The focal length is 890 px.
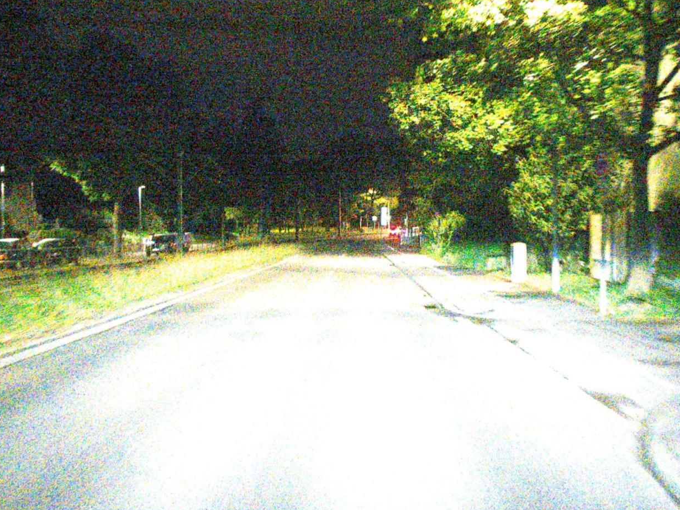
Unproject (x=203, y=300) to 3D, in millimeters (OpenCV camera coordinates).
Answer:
(-3101, 980, 20435)

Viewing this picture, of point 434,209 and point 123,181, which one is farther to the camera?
point 123,181

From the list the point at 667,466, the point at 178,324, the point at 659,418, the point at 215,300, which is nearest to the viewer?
the point at 667,466

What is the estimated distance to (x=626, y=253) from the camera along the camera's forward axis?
900 inches

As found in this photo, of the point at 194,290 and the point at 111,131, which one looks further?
the point at 111,131

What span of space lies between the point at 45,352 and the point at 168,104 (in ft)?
166

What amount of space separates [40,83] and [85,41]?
70.3 feet

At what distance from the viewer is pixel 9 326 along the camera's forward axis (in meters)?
12.9

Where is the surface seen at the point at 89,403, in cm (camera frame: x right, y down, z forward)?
(-227, 129, 826)

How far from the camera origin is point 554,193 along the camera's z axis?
2629 centimetres

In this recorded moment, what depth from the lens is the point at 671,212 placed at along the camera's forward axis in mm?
21302

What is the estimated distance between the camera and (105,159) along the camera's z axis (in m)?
53.9

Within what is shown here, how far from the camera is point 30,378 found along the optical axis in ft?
31.3

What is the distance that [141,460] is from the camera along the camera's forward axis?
6146 millimetres

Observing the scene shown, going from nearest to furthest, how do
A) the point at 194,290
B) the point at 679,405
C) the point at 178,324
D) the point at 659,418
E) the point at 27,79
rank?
1. the point at 659,418
2. the point at 679,405
3. the point at 178,324
4. the point at 194,290
5. the point at 27,79

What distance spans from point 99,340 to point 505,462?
819 cm

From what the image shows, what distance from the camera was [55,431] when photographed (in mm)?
7089

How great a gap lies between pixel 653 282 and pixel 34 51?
84.5ft

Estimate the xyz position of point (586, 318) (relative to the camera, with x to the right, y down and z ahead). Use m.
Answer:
(4.49, 1.10, 16.07)

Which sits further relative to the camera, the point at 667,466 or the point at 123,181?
the point at 123,181

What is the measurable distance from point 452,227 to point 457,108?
23.3 meters

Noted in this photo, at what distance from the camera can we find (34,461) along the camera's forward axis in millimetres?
6169

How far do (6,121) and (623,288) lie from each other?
27.3 m
